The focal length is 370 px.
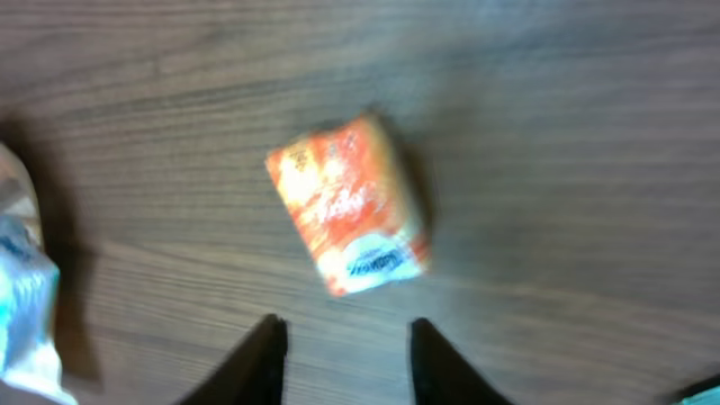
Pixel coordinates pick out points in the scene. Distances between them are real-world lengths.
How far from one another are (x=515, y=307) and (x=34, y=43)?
29.2 cm

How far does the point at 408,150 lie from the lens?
0.561 ft

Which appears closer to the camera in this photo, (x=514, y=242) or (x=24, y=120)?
(x=514, y=242)

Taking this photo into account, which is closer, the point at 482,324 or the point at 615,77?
the point at 615,77

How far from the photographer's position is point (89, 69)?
194 mm

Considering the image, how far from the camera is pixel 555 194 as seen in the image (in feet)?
0.54

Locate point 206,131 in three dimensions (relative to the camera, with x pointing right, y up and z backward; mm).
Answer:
(-79, 36, -191)

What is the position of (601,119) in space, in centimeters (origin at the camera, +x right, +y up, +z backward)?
(10.1, 3.3, -15.0)

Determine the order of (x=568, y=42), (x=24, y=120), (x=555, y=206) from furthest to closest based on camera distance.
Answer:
(x=24, y=120), (x=555, y=206), (x=568, y=42)

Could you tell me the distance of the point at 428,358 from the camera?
72 millimetres

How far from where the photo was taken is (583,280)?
0.567 feet

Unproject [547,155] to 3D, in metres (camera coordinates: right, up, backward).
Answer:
(0.083, 0.020, -0.159)

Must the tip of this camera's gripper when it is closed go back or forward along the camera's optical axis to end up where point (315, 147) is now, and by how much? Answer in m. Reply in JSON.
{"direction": "forward", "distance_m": 0.059}

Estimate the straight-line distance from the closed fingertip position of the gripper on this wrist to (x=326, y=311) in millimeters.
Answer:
121

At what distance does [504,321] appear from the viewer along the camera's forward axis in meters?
0.19

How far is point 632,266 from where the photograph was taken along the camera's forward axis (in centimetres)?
16.6

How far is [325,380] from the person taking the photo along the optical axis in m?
0.23

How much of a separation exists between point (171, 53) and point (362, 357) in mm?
196

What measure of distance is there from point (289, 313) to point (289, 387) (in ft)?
0.19

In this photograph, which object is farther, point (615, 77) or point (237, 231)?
point (237, 231)

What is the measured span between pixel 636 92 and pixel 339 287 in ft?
0.49

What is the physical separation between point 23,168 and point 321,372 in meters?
0.22

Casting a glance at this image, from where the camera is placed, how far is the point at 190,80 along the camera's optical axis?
0.602ft

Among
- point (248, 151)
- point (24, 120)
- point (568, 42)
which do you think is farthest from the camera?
point (24, 120)

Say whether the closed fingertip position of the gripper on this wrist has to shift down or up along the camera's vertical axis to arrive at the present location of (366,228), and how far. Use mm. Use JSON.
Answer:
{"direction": "up", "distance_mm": 23}

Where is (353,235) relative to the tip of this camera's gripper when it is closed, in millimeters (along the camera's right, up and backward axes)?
(-1, 19, -65)

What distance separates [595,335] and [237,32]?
0.23m
